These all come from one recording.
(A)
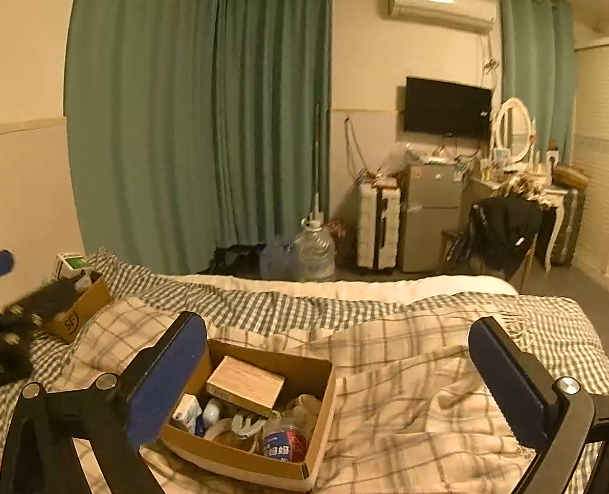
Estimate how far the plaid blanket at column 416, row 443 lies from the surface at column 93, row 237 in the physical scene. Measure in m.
1.27
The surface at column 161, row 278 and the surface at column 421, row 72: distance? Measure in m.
2.25
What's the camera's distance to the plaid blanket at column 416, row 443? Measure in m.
0.33
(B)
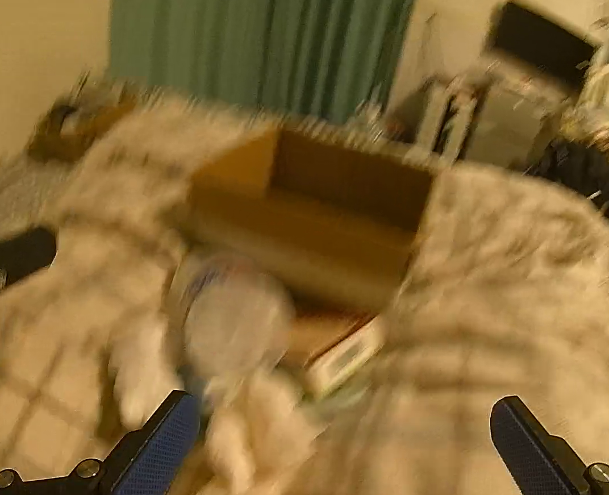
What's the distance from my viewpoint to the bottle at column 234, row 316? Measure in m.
0.19
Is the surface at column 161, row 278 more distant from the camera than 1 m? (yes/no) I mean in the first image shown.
no
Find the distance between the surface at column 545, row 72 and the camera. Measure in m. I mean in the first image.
1.78
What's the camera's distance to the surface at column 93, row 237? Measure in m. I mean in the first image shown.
1.07
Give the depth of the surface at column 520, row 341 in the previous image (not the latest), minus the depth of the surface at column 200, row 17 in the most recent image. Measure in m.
-0.84
